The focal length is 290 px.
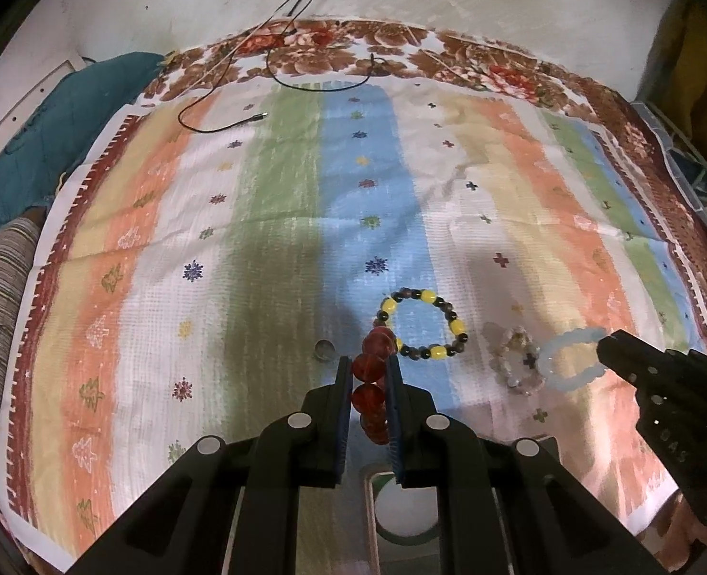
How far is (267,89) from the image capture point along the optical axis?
476 mm

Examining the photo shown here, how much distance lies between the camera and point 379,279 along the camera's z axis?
284mm

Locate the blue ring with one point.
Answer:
(549,362)

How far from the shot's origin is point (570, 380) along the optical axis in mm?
234

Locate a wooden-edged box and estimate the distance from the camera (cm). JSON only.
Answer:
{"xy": [369, 530], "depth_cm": 13.3}

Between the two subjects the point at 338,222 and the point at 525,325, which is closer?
the point at 525,325

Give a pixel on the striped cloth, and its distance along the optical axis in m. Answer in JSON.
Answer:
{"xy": [266, 219], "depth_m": 0.314}

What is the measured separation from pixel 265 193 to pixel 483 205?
0.27 metres

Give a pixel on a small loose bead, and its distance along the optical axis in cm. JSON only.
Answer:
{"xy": [322, 349], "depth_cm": 24.9}

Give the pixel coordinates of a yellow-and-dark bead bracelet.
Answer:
(457,325)

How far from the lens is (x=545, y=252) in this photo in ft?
1.02

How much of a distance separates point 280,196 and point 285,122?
175mm

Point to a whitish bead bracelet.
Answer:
(508, 338)

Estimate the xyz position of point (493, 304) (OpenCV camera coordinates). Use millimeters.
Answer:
(141, 17, 273)

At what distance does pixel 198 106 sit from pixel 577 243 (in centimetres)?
70.7

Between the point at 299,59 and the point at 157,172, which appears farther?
the point at 299,59

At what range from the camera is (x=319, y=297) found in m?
0.27

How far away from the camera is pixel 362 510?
7.19 inches

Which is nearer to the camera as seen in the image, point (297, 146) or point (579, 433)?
point (579, 433)

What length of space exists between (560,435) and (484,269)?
193 mm

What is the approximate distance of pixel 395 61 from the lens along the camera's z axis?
548 millimetres

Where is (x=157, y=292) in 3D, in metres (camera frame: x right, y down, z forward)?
(-0.207, 0.003, 0.260)

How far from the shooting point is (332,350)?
0.817ft
